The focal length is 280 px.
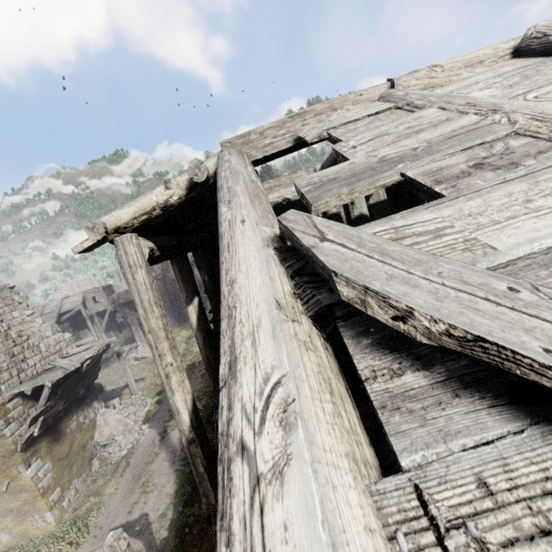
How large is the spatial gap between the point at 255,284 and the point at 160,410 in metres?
20.6

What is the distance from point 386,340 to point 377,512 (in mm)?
552

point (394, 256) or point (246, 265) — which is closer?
point (394, 256)

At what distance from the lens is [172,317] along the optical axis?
110 feet

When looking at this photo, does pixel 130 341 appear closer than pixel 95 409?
No

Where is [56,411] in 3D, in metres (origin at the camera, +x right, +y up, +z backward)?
(-10.66, -6.61, -13.50)

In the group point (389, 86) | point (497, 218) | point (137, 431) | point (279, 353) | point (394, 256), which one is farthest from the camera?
point (137, 431)

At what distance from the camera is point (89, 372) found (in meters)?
15.9

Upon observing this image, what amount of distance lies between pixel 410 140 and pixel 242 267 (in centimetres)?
217

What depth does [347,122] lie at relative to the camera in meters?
3.64

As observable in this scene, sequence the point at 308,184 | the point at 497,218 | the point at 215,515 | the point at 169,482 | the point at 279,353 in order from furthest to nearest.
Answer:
the point at 169,482 → the point at 215,515 → the point at 308,184 → the point at 497,218 → the point at 279,353

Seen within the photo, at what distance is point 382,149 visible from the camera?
267cm

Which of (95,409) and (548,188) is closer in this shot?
(548,188)

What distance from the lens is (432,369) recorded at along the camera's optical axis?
3.17 ft

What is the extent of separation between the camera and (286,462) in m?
0.77

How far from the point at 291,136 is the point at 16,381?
16.3 m

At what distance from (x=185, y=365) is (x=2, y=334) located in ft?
42.3

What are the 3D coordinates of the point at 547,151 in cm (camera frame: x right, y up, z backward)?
(187, 86, -192)

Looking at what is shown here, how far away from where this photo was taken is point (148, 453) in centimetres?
1478

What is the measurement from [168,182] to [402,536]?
4.67 metres

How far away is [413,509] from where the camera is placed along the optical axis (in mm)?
706

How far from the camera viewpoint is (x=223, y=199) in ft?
9.09

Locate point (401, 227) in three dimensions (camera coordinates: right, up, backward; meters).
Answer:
(0.74, 0.28, -1.64)
